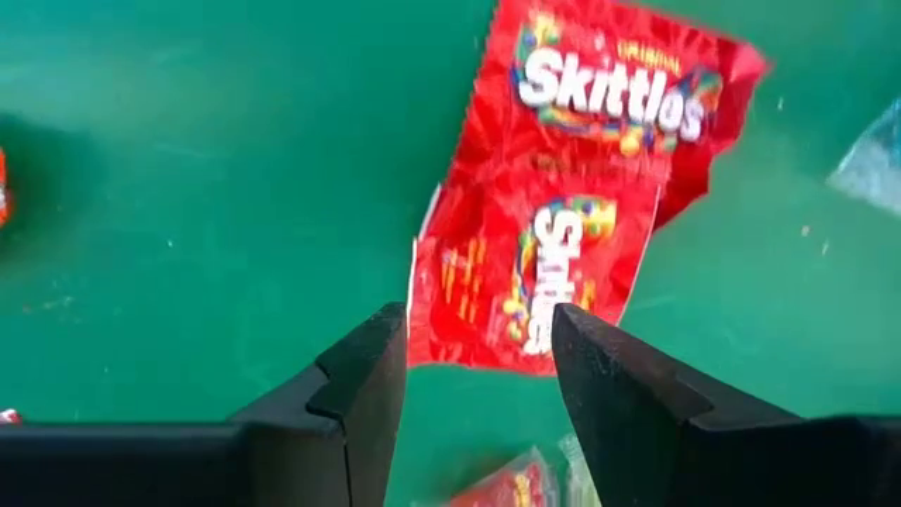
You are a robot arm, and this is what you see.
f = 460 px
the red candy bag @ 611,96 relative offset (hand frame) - Right: 37 millimetres; up: 52 millimetres; forward: 44 millimetres
